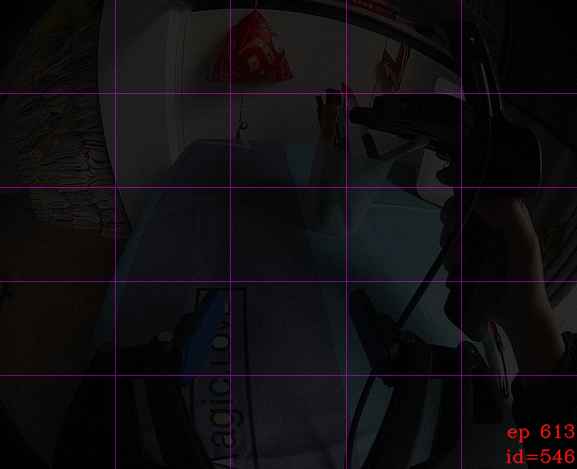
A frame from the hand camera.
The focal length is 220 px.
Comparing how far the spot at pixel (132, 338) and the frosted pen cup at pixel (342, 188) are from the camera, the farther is the frosted pen cup at pixel (342, 188).
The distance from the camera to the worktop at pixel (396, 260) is 8.7in.
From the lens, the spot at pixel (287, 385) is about 4.8in away.
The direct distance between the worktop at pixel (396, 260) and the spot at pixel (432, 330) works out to 3.4in.
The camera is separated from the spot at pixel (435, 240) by 10.1in.
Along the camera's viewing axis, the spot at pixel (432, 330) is 6.3in out.
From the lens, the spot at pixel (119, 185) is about 22.3in away.
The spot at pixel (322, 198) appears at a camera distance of 8.1in.
